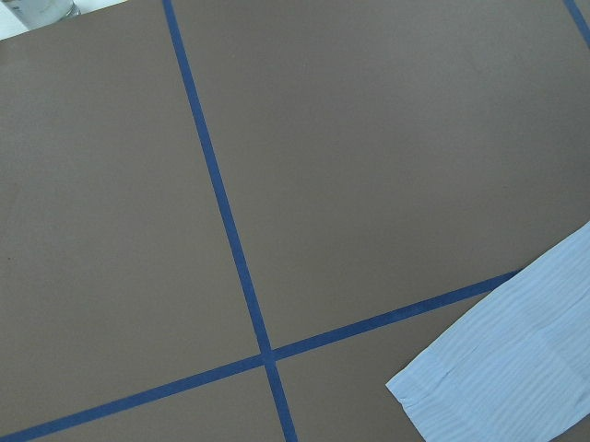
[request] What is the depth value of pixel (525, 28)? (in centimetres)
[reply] Approximately 43.5 centimetres.
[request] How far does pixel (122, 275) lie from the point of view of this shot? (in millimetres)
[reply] Approximately 396 millimetres.
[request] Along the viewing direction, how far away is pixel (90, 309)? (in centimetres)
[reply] Approximately 39.1 centimetres.
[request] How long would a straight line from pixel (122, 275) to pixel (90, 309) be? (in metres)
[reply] Approximately 0.041 metres.
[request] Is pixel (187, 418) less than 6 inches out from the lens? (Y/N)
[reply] N.
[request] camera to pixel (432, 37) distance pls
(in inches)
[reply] Approximately 17.2 inches.
